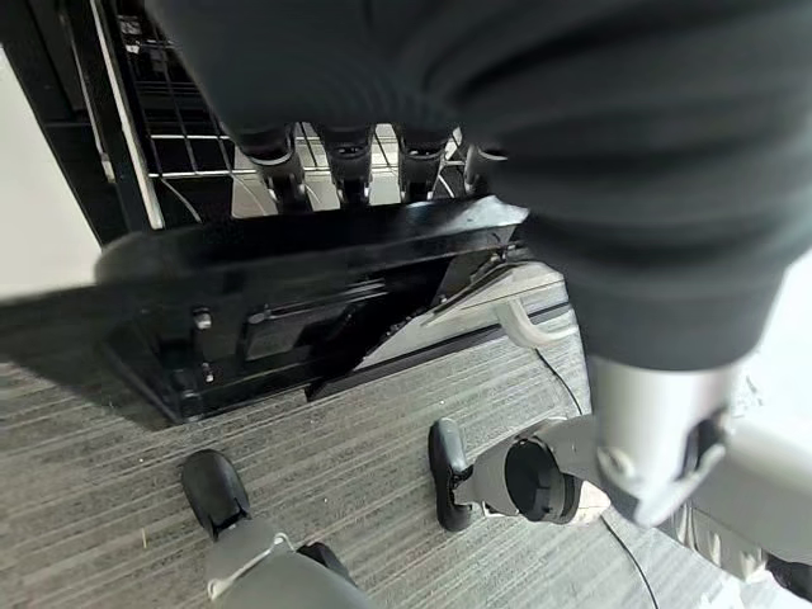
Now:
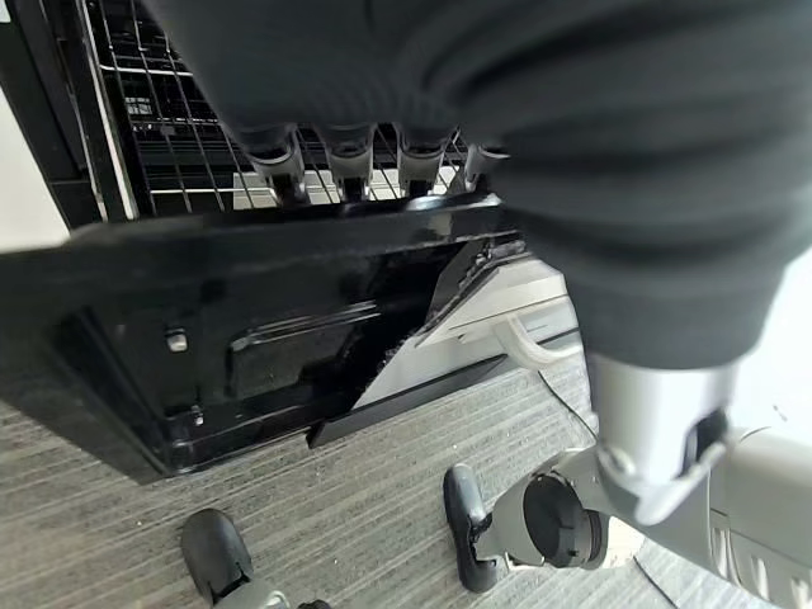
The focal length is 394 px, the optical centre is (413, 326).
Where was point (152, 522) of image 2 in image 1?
[154, 459]
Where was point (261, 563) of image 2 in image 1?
[257, 499]
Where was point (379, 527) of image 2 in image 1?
[367, 471]
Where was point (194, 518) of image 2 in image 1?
[194, 457]
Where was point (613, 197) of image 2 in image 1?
on the gripper
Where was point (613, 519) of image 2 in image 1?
[587, 483]
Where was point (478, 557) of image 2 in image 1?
[456, 502]
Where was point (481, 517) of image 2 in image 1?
[462, 467]
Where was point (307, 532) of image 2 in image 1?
[300, 473]
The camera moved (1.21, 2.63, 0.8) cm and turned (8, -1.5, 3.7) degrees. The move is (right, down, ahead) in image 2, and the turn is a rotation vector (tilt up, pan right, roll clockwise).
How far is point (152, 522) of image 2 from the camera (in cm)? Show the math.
Same point in image 1: (154, 459)
Lens distortion: small
Without the rotation = (154, 459) rotated by (-8, 1.5, -3.7) degrees = (164, 538)
Parallax in y = 538 − 522 = 16 px
Pixels from centre = 538 − 326 = 212 px
Depth = (focal length × move down − pixels from centre × move ahead) / parallax = (394 × 2.63 − 212 × 0.8) / 16 = (1036.22 − 169.6) / 16 = 866.62 / 16 = 54.2 cm
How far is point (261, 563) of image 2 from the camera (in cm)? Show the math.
Same point in image 1: (257, 499)
Lens distortion: small
Without the rotation = (257, 499) rotated by (-8, 1.5, -3.7) degrees = (271, 578)
Parallax in y = 578 − 563 = 15 px
Pixels from centre = 578 − 326 = 252 px
Depth = (focal length × move down − pixels from centre × move ahead) / parallax = (394 × 2.63 − 252 × 0.8) / 15 = (1036.22 − 201.6) / 15 = 834.62 / 15 = 55.6 cm
